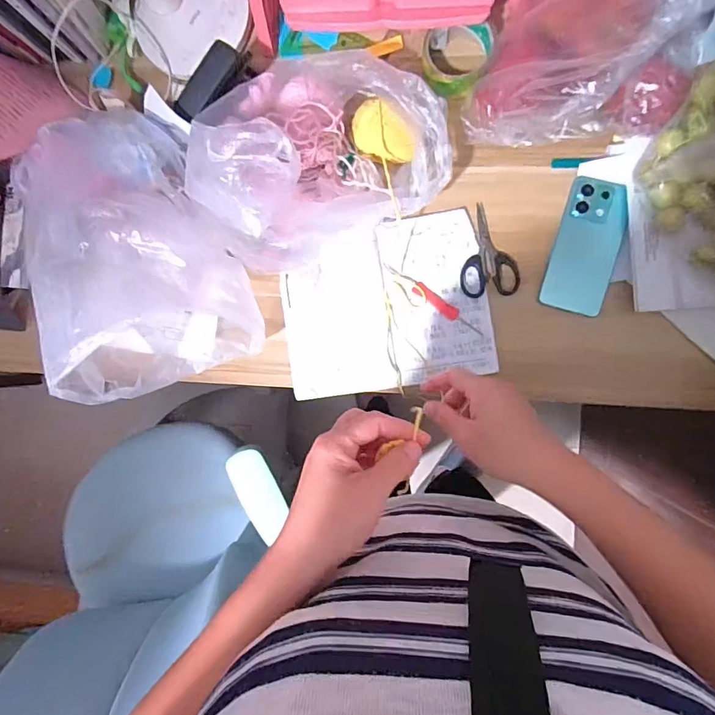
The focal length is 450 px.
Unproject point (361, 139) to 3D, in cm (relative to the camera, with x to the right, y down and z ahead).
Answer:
(0.5, -25.4, 52.9)

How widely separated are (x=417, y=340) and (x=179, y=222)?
0.996 feet

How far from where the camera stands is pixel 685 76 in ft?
1.523

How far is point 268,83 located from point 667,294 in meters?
0.530

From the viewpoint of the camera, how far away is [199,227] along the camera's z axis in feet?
1.599

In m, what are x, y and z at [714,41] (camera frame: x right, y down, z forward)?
(0.376, -0.333, 0.478)

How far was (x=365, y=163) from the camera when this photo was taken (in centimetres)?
51.9

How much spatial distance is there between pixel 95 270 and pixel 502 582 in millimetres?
424

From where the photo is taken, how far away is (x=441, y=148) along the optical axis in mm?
514

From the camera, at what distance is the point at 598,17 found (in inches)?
18.38

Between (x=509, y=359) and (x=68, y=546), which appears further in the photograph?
(x=68, y=546)

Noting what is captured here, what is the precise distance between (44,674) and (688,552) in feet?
2.768

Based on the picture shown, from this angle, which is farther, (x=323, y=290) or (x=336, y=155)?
(x=323, y=290)

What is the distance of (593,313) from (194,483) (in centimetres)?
77.0

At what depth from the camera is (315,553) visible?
29.3 cm

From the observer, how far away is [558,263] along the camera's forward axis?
56.2 cm

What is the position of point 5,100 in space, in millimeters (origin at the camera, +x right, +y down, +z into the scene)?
(-453, -331, 584)

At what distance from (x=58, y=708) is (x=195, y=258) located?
675mm

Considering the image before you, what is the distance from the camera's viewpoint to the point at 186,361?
0.602 meters

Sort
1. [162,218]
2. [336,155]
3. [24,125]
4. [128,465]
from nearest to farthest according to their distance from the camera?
[162,218]
[336,155]
[24,125]
[128,465]

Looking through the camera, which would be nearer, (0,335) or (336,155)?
(336,155)

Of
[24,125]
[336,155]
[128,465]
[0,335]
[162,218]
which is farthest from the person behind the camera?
[128,465]

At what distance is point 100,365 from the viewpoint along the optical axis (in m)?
0.548
